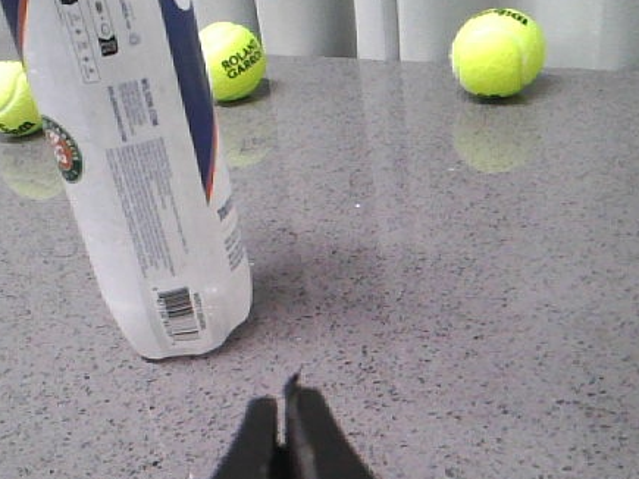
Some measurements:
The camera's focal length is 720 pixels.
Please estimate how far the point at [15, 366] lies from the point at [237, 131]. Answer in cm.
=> approx 29.5 centimeters
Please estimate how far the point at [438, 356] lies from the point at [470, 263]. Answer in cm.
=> approx 7.7 centimeters
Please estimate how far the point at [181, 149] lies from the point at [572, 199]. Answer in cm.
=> approx 25.2 centimeters
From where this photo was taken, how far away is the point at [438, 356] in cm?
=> I'd say 33.3 centimeters.
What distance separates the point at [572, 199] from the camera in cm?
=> It's roughly 43.8 centimeters from the lens.
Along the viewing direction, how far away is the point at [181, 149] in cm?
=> 29.2 centimeters, roughly.
